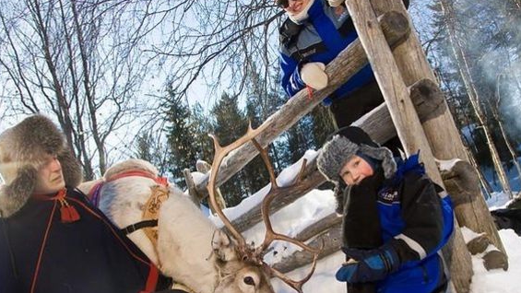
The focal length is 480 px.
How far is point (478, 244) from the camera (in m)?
2.818
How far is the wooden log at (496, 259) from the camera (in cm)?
276.8
